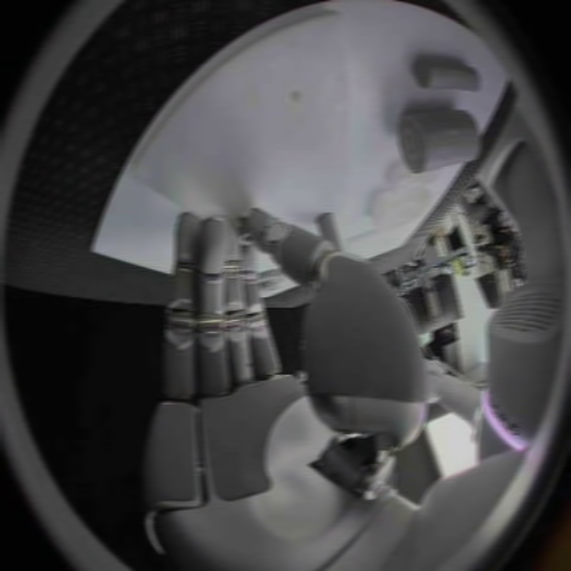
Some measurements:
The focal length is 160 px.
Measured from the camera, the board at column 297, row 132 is 0.073 metres away.
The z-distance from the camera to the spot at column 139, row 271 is 0.163 metres.
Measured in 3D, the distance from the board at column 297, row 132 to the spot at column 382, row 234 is 0.226 metres.
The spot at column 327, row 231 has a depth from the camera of 0.133 metres.
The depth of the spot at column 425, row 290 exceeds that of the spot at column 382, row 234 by 0.763 metres.
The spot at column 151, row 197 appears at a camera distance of 0.081 metres.
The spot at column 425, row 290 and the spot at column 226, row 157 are 1.520 metres apart.
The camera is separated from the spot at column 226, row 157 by 0.076 metres.
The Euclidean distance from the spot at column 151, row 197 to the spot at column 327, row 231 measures 0.138 metres.
